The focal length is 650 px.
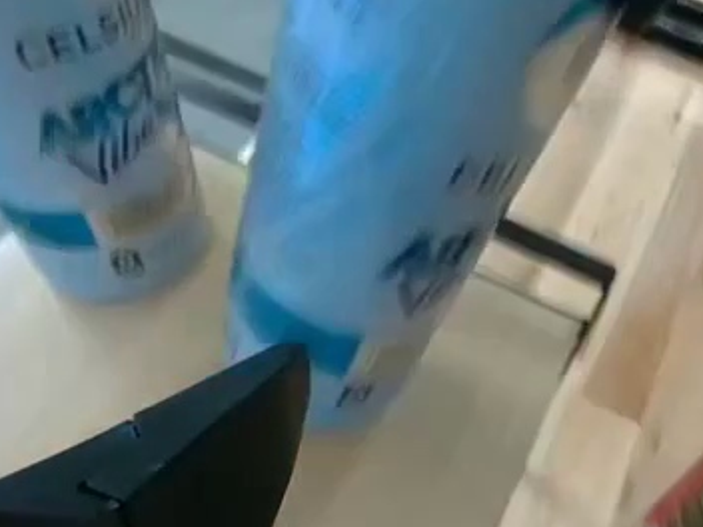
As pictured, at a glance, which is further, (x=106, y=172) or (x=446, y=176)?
(x=106, y=172)

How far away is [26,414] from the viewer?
0.208m

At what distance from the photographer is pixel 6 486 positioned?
0.218 ft

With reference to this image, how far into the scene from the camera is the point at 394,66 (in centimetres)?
9.8

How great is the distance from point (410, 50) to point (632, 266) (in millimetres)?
373

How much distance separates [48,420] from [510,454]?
5.43 inches

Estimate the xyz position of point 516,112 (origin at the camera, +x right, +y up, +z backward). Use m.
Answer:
(0.027, 0.024, -0.102)

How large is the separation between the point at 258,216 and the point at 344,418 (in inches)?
2.98

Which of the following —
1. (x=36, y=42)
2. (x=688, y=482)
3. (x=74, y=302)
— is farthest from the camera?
(x=688, y=482)

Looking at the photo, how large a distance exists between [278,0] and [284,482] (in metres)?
2.197

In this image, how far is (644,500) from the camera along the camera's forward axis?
32.7 cm

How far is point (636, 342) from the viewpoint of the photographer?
38.4 centimetres

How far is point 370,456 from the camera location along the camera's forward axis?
0.199 m

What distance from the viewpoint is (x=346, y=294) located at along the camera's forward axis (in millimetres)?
139

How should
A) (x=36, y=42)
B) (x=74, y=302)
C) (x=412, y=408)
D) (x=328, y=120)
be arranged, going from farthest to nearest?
(x=74, y=302) > (x=412, y=408) > (x=36, y=42) > (x=328, y=120)

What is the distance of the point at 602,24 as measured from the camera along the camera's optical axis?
0.095 metres

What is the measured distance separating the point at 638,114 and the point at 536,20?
482 millimetres

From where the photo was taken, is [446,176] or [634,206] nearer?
[446,176]

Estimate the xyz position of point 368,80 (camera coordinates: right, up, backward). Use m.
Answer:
(0.003, 0.028, -0.101)

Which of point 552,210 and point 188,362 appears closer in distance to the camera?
point 188,362

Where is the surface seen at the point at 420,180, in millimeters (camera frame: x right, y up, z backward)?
(12, 14, -112)

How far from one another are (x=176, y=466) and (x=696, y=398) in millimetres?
371

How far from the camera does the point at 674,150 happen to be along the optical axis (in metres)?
0.485
